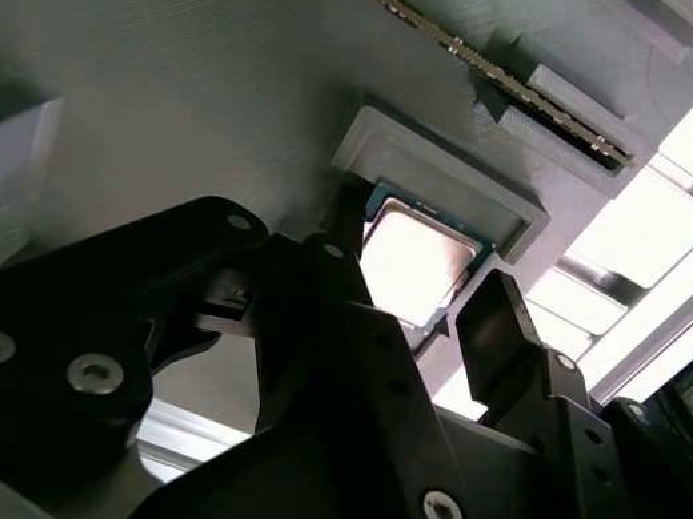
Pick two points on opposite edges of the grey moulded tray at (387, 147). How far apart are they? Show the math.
Actual size ≈ 5.8 cm
Edges: (349, 129), (538, 234)
Apparent size = √((538 − 349)² + (234 − 129)²) = 216 px
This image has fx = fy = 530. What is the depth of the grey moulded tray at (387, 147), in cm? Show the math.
Distance from the camera = focal length × actual size / apparent size = 530 × 5.8 / 216 = 14.2 cm
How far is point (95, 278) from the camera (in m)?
0.082
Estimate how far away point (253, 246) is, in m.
0.107
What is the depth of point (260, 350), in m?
0.116
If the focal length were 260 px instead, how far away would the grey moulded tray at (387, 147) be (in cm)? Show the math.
Distance from the camera = focal length × actual size / apparent size = 260 × 5.8 / 216 = 7.0 cm
